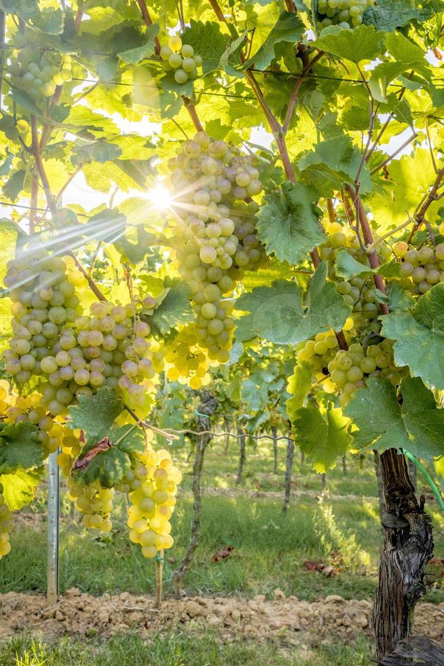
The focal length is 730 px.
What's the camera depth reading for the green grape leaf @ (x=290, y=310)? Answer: Approximately 32.2 inches
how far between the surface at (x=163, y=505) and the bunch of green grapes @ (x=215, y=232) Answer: Approximately 15.1 inches
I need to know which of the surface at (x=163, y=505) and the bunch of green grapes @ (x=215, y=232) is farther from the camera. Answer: The surface at (x=163, y=505)
